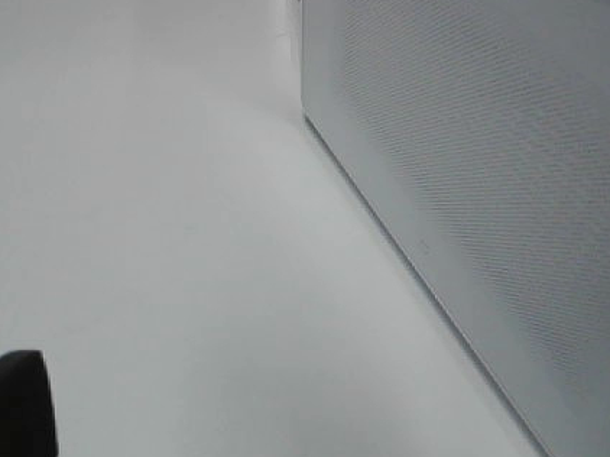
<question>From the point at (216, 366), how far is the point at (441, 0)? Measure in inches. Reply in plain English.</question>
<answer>Going straight from the point at (216, 366) to the point at (441, 0) covers 9.1 inches.</answer>
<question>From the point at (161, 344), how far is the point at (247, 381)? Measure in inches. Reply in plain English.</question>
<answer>Going straight from the point at (161, 344) to the point at (247, 381) covers 2.2 inches.</answer>
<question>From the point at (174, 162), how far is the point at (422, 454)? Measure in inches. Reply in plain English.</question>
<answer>Going straight from the point at (174, 162) to the point at (422, 454) covers 10.5 inches.</answer>
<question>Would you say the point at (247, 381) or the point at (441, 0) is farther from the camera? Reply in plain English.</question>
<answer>Of the point at (247, 381) and the point at (441, 0), the one with the larger depth is the point at (247, 381).</answer>
